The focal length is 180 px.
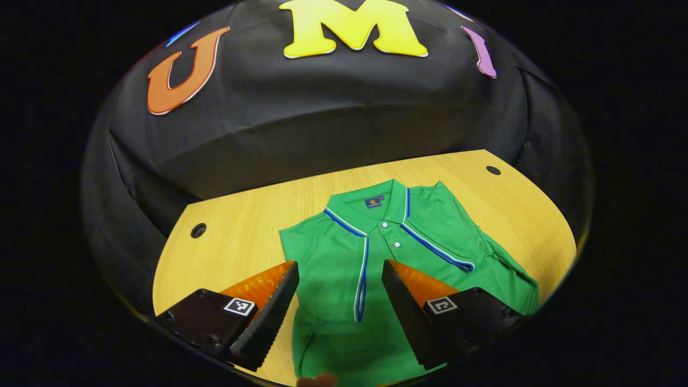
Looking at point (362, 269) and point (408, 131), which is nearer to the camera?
point (362, 269)

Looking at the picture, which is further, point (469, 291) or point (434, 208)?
point (434, 208)

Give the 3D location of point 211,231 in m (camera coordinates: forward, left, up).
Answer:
(0.295, 0.291, -0.088)

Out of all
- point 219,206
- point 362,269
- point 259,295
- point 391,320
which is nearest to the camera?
point 259,295

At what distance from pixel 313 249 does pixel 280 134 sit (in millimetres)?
275

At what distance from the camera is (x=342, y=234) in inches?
10.40

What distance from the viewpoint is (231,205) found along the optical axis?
36.7 cm

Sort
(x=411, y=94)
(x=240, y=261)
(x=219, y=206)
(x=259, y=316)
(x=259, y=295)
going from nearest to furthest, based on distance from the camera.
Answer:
(x=259, y=316)
(x=259, y=295)
(x=240, y=261)
(x=411, y=94)
(x=219, y=206)

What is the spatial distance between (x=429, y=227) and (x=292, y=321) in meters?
0.25

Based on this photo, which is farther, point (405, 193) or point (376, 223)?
point (405, 193)

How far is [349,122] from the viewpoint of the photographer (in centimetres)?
34.4

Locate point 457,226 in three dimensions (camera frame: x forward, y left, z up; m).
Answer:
(0.229, -0.187, -0.053)

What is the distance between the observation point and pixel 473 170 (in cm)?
36.7

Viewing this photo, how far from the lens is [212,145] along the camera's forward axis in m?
0.31

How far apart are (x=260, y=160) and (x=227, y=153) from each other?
9.1cm

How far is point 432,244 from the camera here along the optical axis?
21.4 centimetres

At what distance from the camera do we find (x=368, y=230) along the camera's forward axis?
262 mm

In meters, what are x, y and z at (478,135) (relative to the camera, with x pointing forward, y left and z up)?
(0.406, -0.458, 0.234)

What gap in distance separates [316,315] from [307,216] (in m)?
0.20

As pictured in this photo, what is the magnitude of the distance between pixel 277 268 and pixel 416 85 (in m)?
0.46

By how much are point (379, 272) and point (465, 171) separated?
377 mm

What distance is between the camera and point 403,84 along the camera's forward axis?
288 millimetres

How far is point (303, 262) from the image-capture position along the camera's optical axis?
0.23 m
